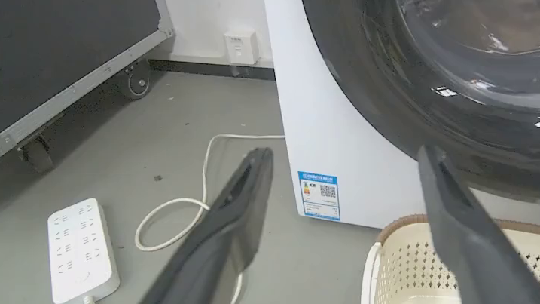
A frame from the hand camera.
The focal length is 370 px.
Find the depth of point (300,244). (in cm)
68.5
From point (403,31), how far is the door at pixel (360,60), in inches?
2.5
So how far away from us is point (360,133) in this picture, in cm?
52.5
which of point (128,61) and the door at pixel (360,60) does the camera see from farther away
point (128,61)
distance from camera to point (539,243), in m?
0.441
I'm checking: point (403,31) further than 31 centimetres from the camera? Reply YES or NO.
YES.
